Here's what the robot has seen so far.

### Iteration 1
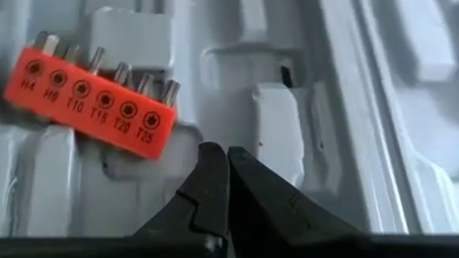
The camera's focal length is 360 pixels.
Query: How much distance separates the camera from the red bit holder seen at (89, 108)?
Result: 11.1 centimetres.

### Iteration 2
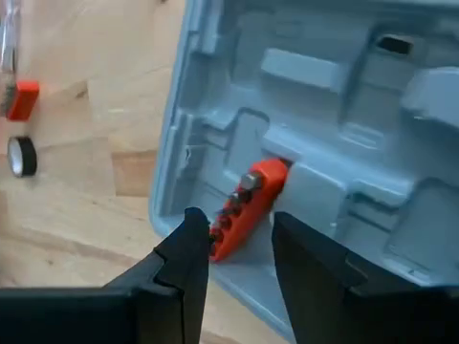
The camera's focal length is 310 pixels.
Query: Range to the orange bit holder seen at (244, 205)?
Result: 12.8 centimetres.
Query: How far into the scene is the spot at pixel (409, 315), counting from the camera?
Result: 4.4 centimetres.
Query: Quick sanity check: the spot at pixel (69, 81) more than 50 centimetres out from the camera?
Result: No.
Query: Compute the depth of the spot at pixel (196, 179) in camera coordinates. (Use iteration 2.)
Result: 16.0 centimetres.
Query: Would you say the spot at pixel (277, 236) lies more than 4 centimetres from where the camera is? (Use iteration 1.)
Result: Yes.
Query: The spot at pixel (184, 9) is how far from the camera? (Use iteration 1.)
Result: 13.7 centimetres.
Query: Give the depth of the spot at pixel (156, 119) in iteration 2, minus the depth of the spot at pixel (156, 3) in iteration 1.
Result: 4.9 centimetres.
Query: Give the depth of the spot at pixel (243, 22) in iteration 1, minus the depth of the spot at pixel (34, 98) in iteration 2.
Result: -14.8 centimetres.
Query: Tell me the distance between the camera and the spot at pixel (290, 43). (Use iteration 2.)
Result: 12.5 centimetres.
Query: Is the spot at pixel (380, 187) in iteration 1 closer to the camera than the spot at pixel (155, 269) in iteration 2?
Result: No.
